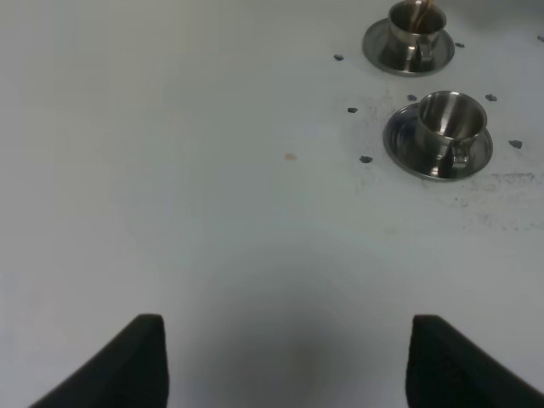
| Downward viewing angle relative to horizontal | 55° |
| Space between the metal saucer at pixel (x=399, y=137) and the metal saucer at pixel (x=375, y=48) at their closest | 0.05 m |
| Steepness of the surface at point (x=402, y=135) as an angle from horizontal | 26° |
